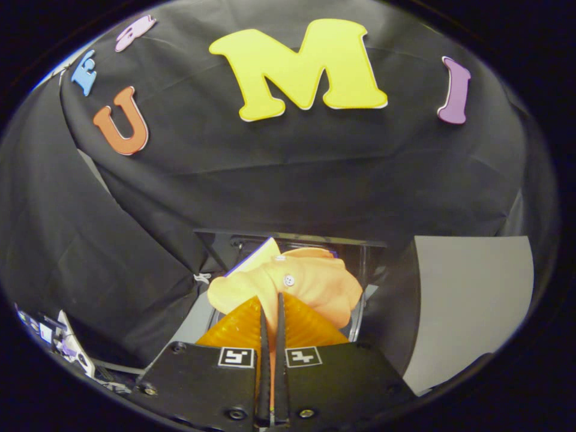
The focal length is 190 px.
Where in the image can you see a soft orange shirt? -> (x=299, y=282)
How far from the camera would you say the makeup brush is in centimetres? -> no makeup brush visible
